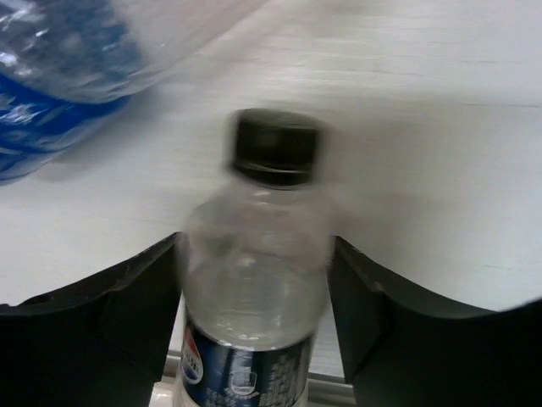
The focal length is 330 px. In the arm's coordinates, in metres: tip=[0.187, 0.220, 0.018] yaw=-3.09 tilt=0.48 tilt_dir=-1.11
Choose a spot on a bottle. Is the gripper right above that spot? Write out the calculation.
Bottle: at (255, 281)
Going straight down, the gripper lands at: (257, 245)
Error right in the picture ~ 0.008 m
Error up in the picture ~ 0.007 m (measured parallel to the ground, though from here the point appears below the landing spot)
Picture right, in the arm's axes = (cos(yaw), sin(yaw)) = (cos(-3.09), sin(-3.09)) = (-0.999, -0.052)
Picture up, in the arm's axes = (-sin(yaw), cos(yaw)) = (0.052, -0.999)
Move = error right * picture right + error up * picture up = 0.008 * (-0.999, -0.052) + 0.007 * (0.052, -0.999) = (-0.008, -0.007) m
New position = tip + move = (0.187, 0.220) + (-0.008, -0.007) = (0.179, 0.213) m
Distance to move = sqrt((-0.008)**2 + (-0.007)**2) = 0.011 m
Lined up (within 0.02 m)? 0.011 < 0.02, so yes
